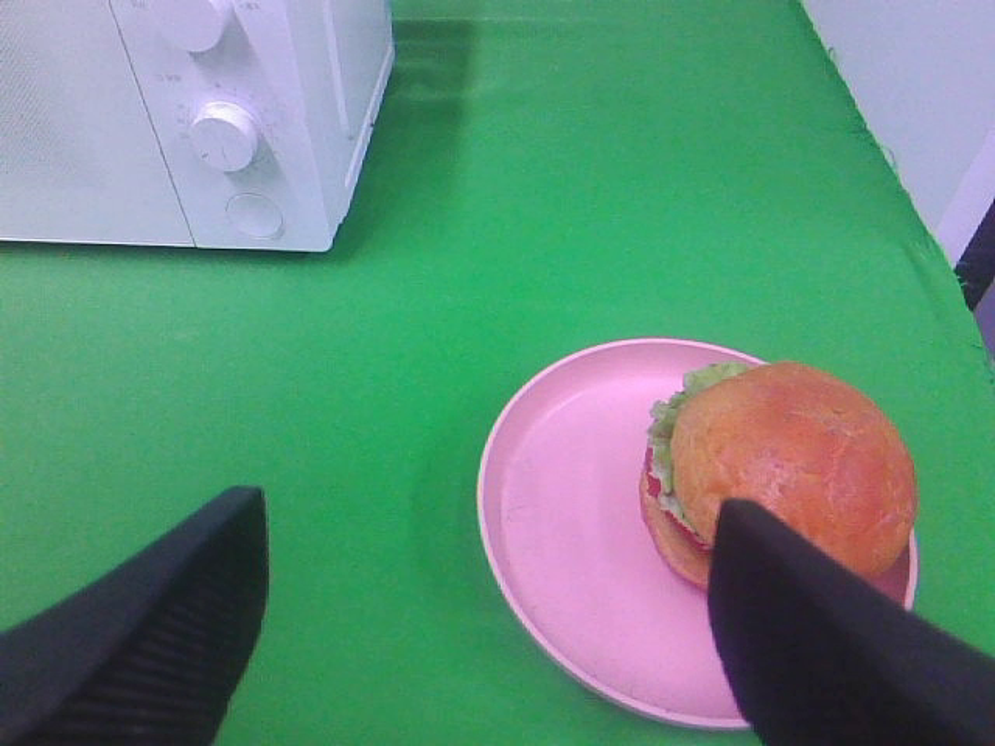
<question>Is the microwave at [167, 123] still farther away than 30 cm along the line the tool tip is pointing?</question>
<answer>Yes</answer>
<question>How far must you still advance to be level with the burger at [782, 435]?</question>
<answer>18.0 cm</answer>
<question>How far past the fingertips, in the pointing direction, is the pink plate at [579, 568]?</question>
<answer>20.9 cm</answer>
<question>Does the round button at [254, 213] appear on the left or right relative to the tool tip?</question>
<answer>Left</answer>
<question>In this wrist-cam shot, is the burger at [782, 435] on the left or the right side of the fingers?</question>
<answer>Right</answer>
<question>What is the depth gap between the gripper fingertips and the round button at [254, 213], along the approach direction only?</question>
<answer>40.8 cm</answer>
